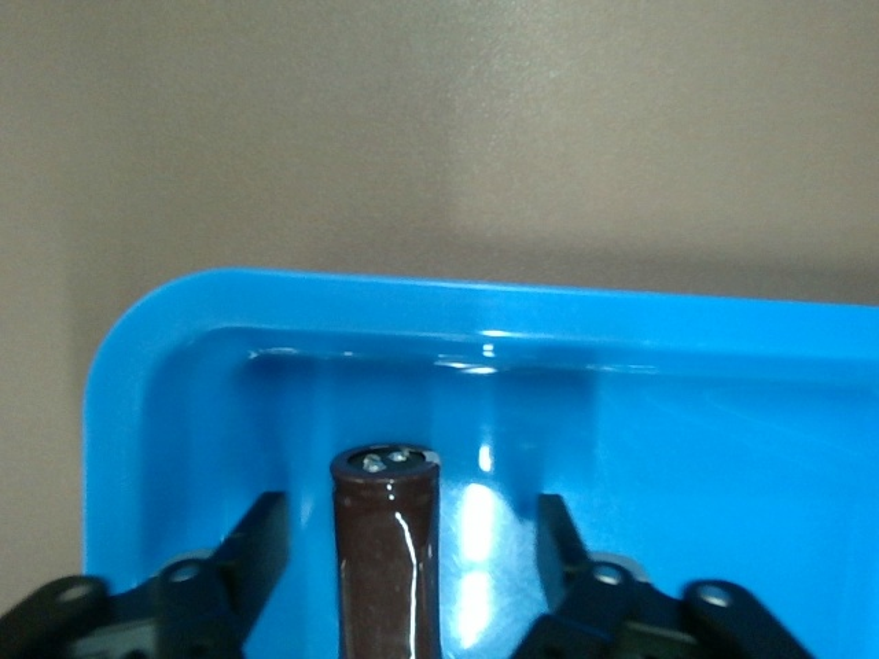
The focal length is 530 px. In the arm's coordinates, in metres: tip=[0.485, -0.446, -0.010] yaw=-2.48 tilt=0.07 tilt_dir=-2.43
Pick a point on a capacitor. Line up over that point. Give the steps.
Capacitor: at (386, 549)
Spot straight below the gripper: (410, 536)
Gap right in the picture ≈ -0.006 m
Gap up in the picture ≈ 0.010 m (as if seen from straight overhead; perspective puts the point's pixel below the landing spot)
Picture right, in the arm's axes = (cos(yaw), sin(yaw)) = (cos(-2.48), sin(-2.48)) = (-0.789, -0.614)
Picture up, in the arm's axes = (-sin(yaw), cos(yaw)) = (0.614, -0.789)
Move = gap right × picture right + gap up × picture up = -0.006 × (-0.789, -0.614) + 0.010 × (0.614, -0.789) = (0.011, -0.004) m
New position = tip + move = (0.485, -0.446) + (0.011, -0.004) = (0.496, -0.450) m
Length of the move = √(0.011² + (-0.004)²) = 0.012 m
Lined up before moving (within 0.02 m)? 0.012 < 0.02, so yes
